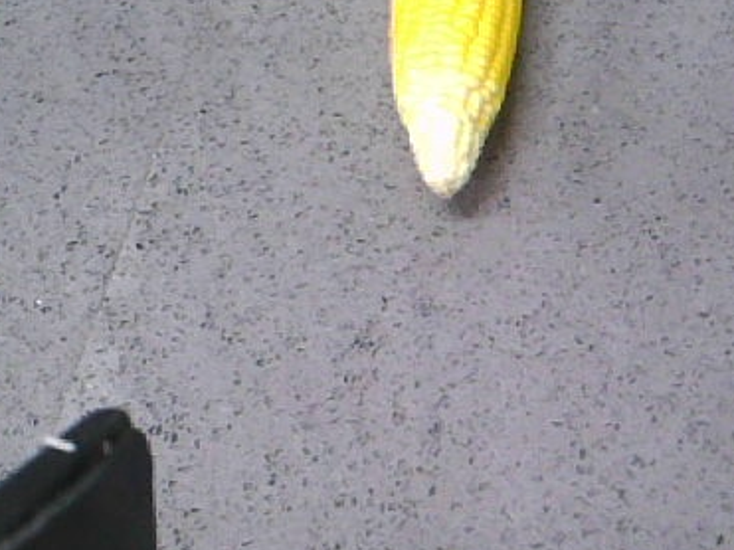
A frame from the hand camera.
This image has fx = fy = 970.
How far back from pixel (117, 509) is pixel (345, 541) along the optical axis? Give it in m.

0.158 m.

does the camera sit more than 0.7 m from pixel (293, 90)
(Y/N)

N.

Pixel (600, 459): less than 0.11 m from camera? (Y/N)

N.

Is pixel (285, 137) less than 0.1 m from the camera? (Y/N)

N.

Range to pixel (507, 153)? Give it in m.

0.335 m.

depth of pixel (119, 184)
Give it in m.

0.340 m.

